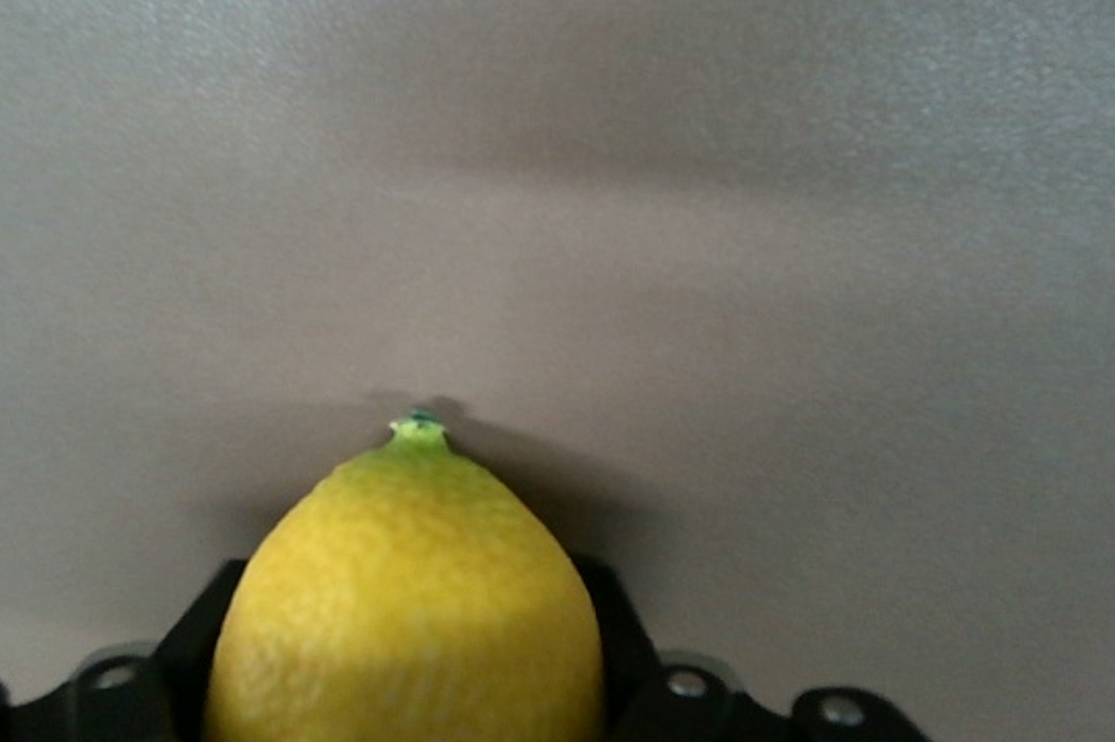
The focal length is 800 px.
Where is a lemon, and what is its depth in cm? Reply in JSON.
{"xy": [411, 644], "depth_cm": 10.3}
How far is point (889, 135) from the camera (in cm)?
12.2
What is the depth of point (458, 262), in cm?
13.5
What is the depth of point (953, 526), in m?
0.14
